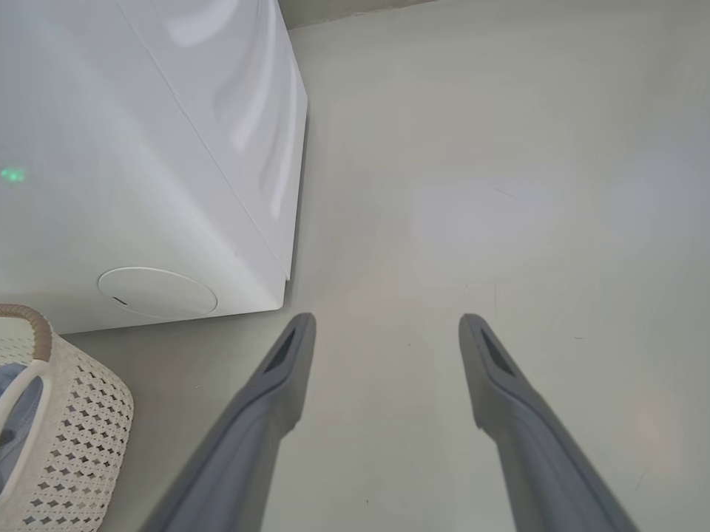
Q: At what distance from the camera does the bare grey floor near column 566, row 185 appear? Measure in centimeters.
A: Approximately 42.5 centimeters.
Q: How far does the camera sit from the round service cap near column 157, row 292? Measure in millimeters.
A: Approximately 357 millimeters.
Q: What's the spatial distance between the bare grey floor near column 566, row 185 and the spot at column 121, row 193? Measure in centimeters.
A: Approximately 45.6 centimeters.
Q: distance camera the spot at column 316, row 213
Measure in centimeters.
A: Approximately 48.9 centimeters.
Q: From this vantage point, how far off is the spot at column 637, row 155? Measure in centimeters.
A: Approximately 42.7 centimeters.
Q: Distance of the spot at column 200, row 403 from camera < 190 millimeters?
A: No.
